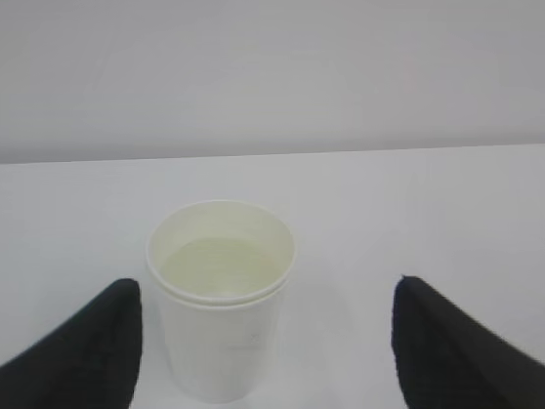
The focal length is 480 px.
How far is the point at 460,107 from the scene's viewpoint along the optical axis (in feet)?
1.709

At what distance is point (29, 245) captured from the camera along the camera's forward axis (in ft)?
1.141

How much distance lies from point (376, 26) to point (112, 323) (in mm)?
418

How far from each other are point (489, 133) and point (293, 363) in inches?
15.53

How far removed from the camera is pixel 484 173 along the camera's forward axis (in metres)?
0.483

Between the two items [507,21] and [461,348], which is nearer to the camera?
[461,348]

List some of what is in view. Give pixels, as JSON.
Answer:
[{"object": "cup", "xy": [221, 296]}]

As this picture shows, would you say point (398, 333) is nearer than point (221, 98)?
Yes

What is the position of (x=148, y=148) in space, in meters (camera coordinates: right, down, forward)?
(-0.126, -0.057, 0.483)

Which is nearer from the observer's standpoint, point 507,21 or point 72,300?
point 72,300

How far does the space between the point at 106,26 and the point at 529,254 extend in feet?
1.275

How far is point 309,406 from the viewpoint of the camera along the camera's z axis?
26.2 cm

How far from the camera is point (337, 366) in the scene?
284 millimetres

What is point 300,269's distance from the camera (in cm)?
34.8

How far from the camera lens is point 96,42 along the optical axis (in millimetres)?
408

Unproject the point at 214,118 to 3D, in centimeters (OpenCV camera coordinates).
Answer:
(-5.8, -8.6, 47.5)

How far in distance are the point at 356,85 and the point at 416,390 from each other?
1.365ft

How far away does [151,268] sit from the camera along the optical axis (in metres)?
0.212
